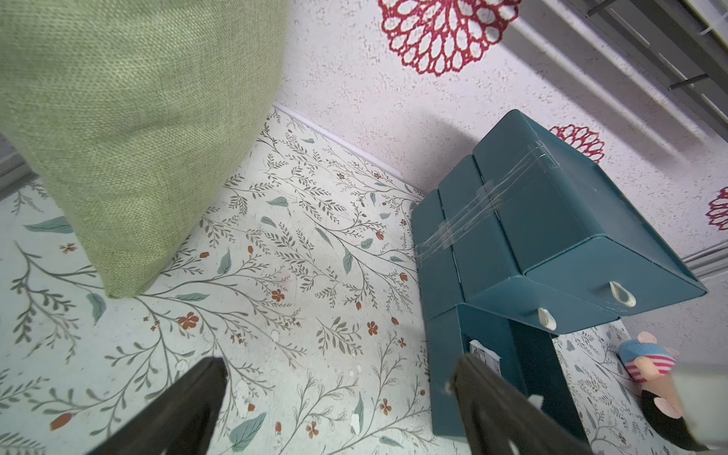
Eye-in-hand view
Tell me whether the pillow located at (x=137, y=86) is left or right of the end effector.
left
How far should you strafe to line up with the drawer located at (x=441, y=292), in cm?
right 13.5 cm
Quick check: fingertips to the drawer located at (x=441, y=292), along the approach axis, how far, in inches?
8.6 in
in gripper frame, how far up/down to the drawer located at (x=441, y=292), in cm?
down 15.5 cm
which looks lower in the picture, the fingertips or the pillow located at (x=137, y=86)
the fingertips
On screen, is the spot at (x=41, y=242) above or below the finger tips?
above
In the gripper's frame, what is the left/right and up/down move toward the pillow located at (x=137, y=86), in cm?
left 11.8 cm; up 8.9 cm
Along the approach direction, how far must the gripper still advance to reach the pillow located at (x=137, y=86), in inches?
4.0 in
